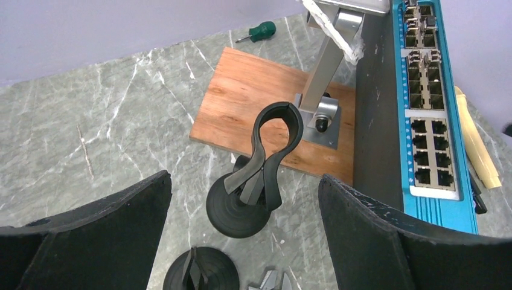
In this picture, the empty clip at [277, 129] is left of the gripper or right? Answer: right
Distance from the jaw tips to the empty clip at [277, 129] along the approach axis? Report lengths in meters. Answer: 0.258 metres
